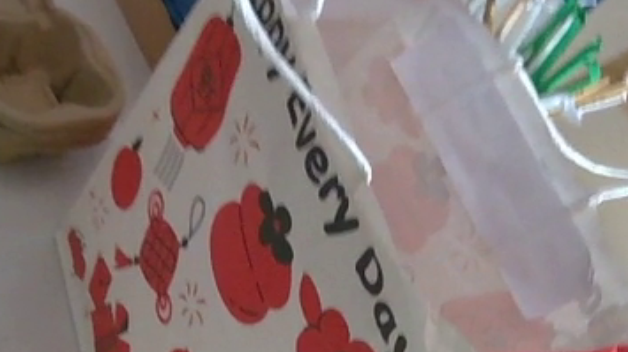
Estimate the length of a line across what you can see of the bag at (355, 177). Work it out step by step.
Physical span: about 28.4 cm
Edge pixels: (72, 303), (534, 98)
Span in the image = sqrt((534 - 72)^2 + (303 - 98)^2) = 505 px
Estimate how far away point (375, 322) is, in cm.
22.4
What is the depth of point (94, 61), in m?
0.47
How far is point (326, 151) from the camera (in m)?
0.23
